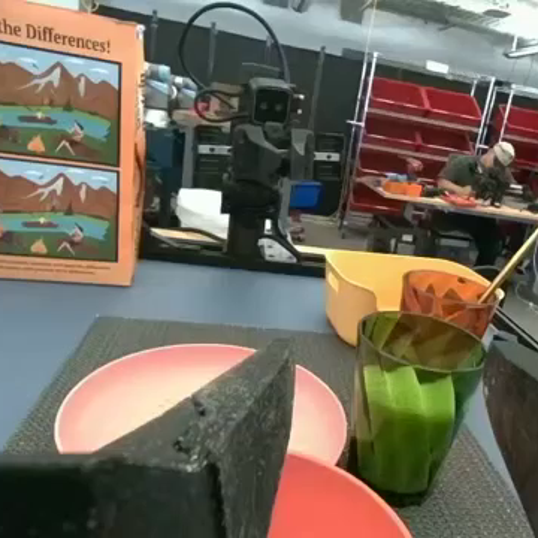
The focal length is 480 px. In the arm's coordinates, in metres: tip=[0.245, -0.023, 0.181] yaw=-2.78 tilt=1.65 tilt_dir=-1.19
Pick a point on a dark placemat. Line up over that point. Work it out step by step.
Dark placemat: at (472, 508)
Going straight down, the gripper lands: below the image
Gap right in the image ~ 0.111 m
Gap up in the image ~ 0.176 m
Image right, in the arm's axes = (cos(yaw), sin(yaw)) = (cos(-2.78), sin(-2.78)) = (-0.935, -0.354)
Image up, in the arm's axes = (-sin(yaw), cos(yaw)) = (0.354, -0.935)
Move = gap right * image right + gap up * image up = 0.111 * (-0.935, -0.354) + 0.176 * (0.354, -0.935) = (-0.041, -0.204) m
Goal = tip + move = (0.245, -0.023) + (-0.041, -0.204) = (0.204, -0.227) m
Distance to move = sqrt((-0.041)**2 + (-0.204)**2) = 0.208 m
Lined up to begin with (within 0.02 m)? 0.208 >= 0.02, so no
